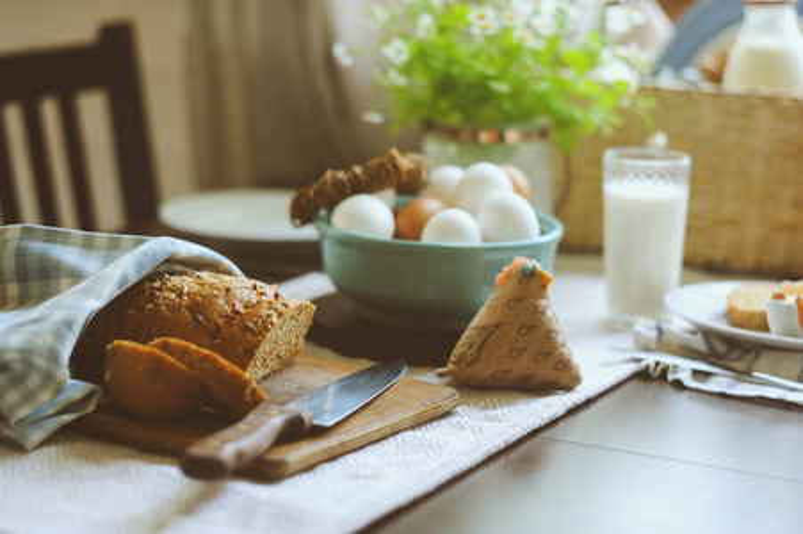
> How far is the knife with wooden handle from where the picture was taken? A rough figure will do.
approximately 1.0 m
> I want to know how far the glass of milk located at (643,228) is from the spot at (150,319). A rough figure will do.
approximately 0.5 m
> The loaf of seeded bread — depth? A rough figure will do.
approximately 1.1 m
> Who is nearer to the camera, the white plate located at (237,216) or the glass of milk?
the glass of milk
